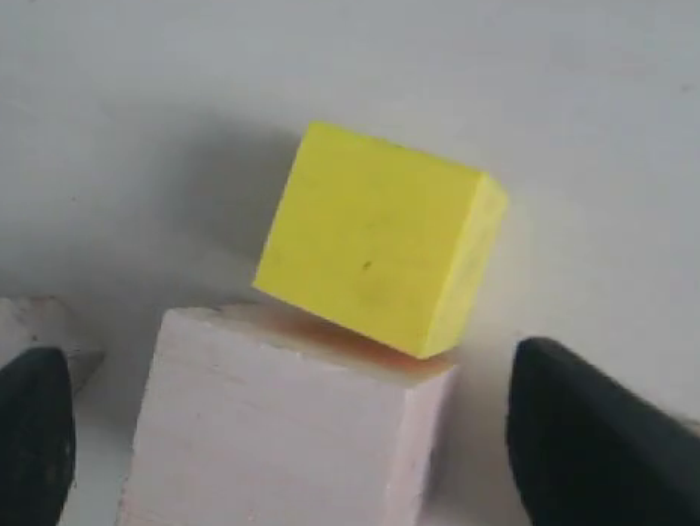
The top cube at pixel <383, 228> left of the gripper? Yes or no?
No
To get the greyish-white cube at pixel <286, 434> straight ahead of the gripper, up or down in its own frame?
down
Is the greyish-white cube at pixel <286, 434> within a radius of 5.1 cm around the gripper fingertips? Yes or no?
No
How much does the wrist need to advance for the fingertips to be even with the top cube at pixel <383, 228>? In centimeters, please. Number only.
10.6
